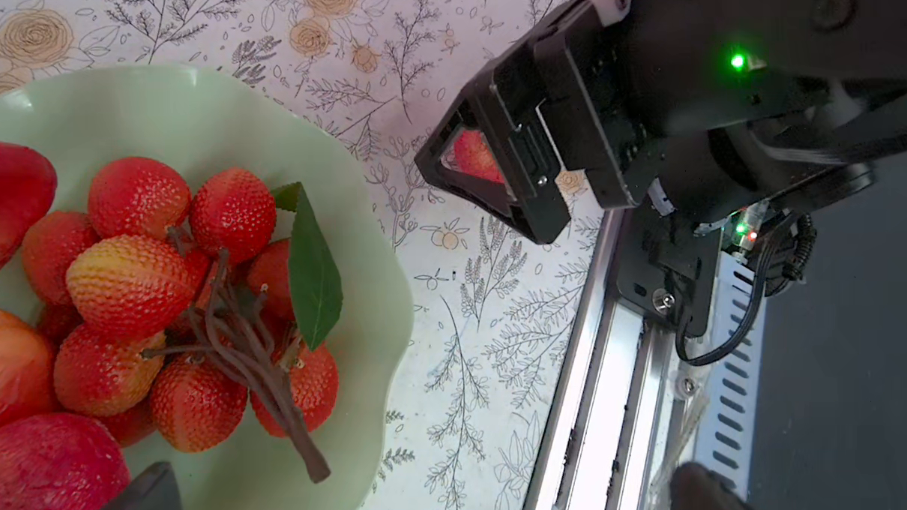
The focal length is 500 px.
From the wrist cam's point of view, where is the fruit bowl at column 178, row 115 relative to the gripper's aim, horizontally and vertically? Move 0.121 m left and 0.011 m up.
What is the projected distance from the fingertips to the fruit bowl along the approach direction? 0.174 m in the pointing direction.
